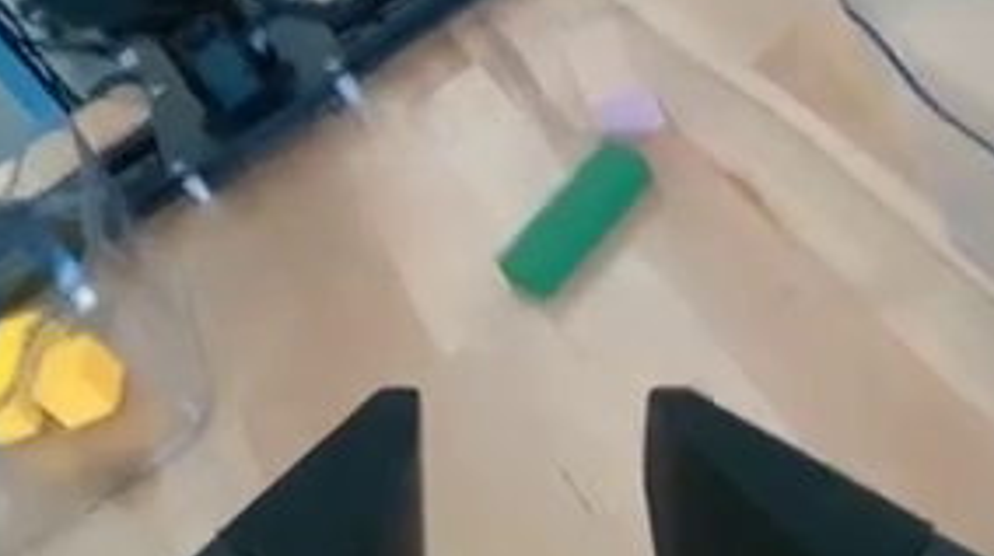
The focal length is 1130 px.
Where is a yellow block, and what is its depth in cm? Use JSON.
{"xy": [78, 368], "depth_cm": 55.5}
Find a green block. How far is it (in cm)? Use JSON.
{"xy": [610, 183], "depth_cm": 48.6}
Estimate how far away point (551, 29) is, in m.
0.608
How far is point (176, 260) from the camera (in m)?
0.625
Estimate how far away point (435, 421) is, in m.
0.456
